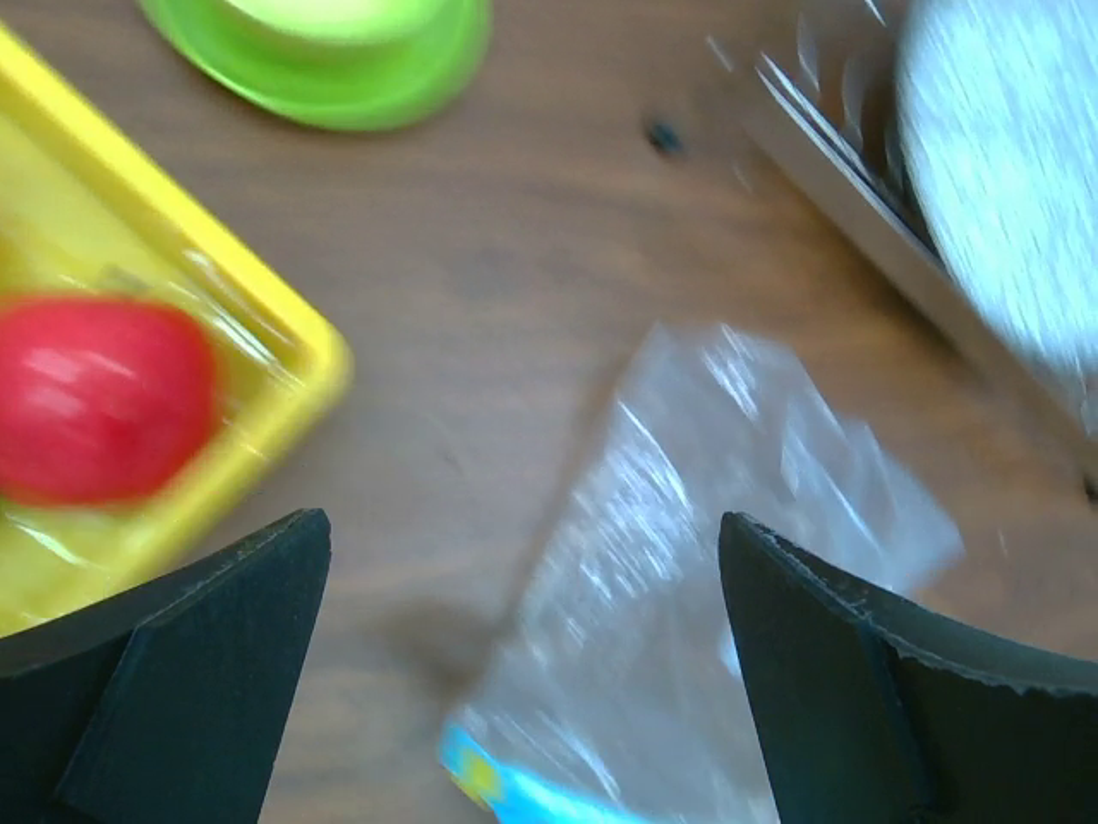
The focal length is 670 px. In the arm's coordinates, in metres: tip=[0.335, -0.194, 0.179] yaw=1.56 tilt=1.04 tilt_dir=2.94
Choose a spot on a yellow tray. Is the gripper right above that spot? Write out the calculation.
Yellow tray: at (93, 218)
Where the gripper would land: (423, 529)
Offset right in the image ≈ -0.139 m
Offset up in the image ≈ 0.124 m
Image right, in the arm's axes = (cos(yaw), sin(yaw)) = (cos(1.56), sin(1.56)) = (0.011, 1.000)
Image up, in the arm's axes = (-sin(yaw), cos(yaw)) = (-1.000, 0.011)
Move = offset right × image right + offset up × image up = -0.139 × (0.011, 1.000) + 0.124 × (-1.000, 0.011) = (-0.126, -0.138) m
New position = tip + move = (0.335, -0.194) + (-0.126, -0.138) = (0.209, -0.332) m
Length of the move = √((-0.126)² + (-0.138)²) = 0.187 m
Lined up (within 0.02 m)? 0.187 ≥ 0.02, so no
